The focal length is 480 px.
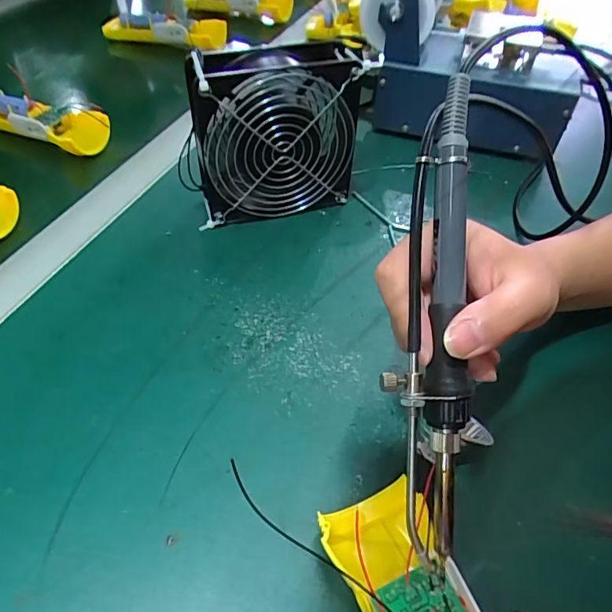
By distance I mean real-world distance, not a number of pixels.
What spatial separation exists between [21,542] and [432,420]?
0.689ft

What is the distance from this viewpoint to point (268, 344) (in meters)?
0.323

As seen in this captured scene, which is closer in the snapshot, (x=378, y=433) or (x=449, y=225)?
(x=449, y=225)

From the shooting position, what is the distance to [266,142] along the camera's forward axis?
348mm

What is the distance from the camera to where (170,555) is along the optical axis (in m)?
0.239

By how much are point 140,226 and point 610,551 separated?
38.0 centimetres

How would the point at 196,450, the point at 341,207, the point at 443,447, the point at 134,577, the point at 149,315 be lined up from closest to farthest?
1. the point at 443,447
2. the point at 134,577
3. the point at 196,450
4. the point at 149,315
5. the point at 341,207

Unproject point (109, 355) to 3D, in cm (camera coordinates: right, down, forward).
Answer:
(-12.8, 3.3, 31.2)

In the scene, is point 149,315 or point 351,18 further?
point 351,18

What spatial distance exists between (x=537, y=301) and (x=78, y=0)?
1087 millimetres

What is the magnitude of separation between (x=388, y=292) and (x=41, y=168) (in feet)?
1.446

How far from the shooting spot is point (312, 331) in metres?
0.330

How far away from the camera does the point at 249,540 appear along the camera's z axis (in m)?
0.246

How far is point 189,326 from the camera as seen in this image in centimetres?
32.8

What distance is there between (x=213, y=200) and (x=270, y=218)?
0.169ft

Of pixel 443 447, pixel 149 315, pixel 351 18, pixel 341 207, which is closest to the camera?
pixel 443 447

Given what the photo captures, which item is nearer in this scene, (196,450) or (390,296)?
(390,296)

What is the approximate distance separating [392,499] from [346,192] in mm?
256

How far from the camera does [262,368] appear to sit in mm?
310

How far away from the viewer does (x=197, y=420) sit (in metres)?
0.283

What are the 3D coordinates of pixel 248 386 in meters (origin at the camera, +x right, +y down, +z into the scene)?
(-0.036, 0.051, 0.301)

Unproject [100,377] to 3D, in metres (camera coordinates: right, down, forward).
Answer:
(-0.128, 0.045, 0.299)

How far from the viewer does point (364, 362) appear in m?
0.315
